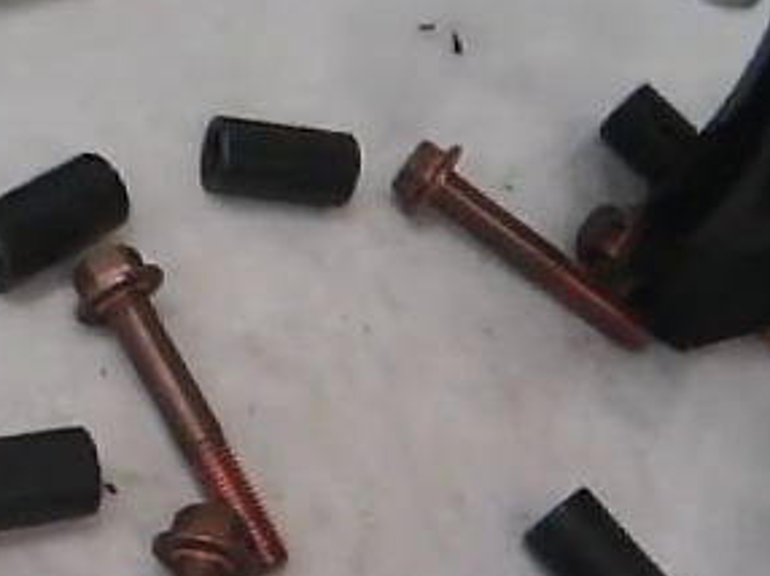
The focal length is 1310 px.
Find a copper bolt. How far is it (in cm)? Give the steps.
Position in the image: (119, 281)
Edge pixels: (94, 257), (268, 513)
Apparent span = sqrt((268 - 94)^2 + (513 - 257)^2) = 310 px
Real span ≈ 6.5 cm
Distance = focal length * real span / apparent span = 1310 * 6.5 / 310 = 27.5 cm
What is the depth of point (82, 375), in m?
0.275
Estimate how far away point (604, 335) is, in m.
0.332
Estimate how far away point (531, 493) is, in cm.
30.2
